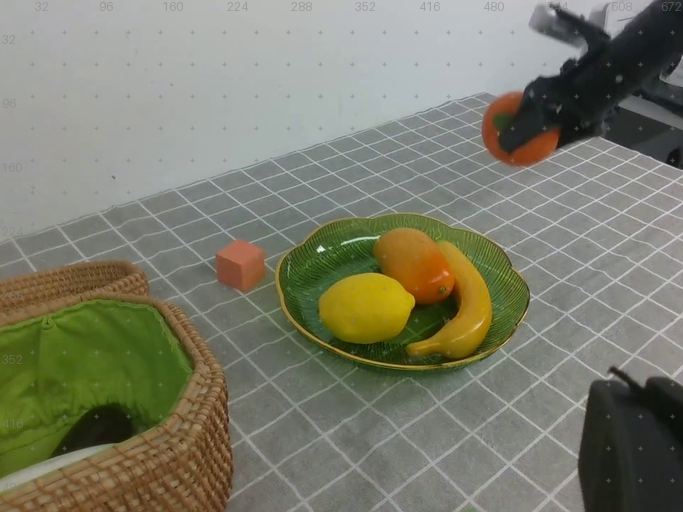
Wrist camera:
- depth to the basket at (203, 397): 15.7in
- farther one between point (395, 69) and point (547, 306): Point (395, 69)
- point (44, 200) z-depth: 29.4in
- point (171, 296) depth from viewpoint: 26.2in
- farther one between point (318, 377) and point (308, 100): Point (308, 100)
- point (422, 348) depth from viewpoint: 22.1in
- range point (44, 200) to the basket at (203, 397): 17.7in
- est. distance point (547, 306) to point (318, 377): 10.1in
